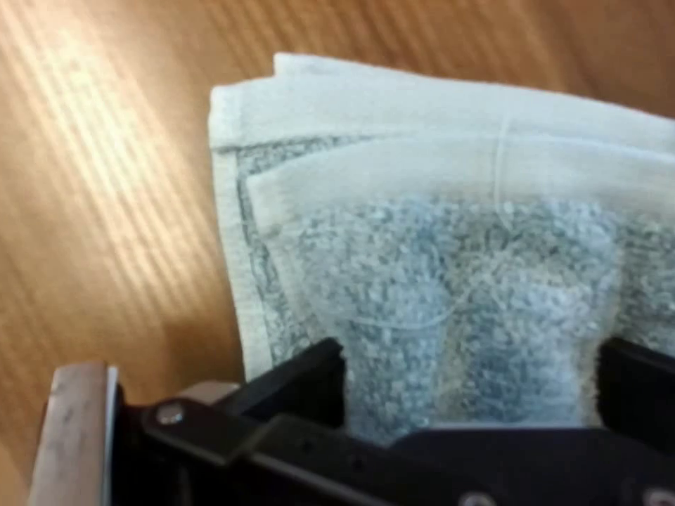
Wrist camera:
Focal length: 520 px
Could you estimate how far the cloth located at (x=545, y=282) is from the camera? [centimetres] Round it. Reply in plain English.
About 13 cm from the camera.
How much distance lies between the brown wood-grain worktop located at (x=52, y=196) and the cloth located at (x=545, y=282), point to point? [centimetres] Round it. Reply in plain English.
Close to 13 cm.
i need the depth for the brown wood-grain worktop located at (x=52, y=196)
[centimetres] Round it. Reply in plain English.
15 cm.
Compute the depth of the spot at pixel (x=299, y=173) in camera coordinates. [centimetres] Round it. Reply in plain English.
Maybe 14 cm.
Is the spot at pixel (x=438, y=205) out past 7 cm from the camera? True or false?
True.
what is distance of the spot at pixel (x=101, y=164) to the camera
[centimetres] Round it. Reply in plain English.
About 14 cm from the camera.
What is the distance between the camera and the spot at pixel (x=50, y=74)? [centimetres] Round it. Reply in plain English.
Close to 14 cm.
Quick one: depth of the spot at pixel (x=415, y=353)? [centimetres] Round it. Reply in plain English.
Looks like 13 cm.
